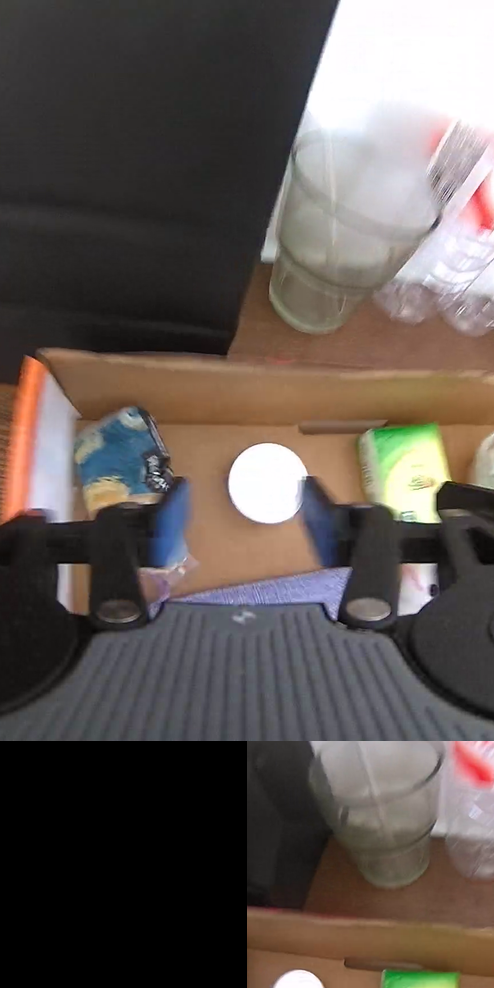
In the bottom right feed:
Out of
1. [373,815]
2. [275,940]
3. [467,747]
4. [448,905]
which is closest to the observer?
[467,747]

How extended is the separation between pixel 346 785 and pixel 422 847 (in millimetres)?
72

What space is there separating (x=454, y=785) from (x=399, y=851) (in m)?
0.063

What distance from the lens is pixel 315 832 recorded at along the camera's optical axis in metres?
0.292

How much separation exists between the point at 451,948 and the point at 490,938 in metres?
0.028

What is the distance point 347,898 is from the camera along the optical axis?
286 millimetres

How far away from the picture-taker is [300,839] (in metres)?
0.271

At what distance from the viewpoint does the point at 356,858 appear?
0.260m

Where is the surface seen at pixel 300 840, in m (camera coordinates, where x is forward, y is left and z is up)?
(0.270, 0.055, 0.020)

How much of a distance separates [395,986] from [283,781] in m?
0.161

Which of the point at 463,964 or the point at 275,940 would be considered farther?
the point at 275,940

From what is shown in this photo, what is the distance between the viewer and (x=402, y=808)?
0.205m

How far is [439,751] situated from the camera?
0.697 ft

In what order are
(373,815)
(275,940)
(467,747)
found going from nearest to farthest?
(467,747) < (373,815) < (275,940)

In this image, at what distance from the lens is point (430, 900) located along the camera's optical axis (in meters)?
0.271

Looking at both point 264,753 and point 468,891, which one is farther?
point 468,891

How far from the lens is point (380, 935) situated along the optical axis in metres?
0.198

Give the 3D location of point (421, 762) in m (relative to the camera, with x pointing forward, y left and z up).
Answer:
(0.221, -0.031, 0.068)

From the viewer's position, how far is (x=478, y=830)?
0.221 m

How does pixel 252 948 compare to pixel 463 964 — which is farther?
pixel 252 948

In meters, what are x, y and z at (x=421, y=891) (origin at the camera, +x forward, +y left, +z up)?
(0.277, -0.042, -0.022)

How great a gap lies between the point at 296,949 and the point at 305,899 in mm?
50

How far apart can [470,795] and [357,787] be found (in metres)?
0.082
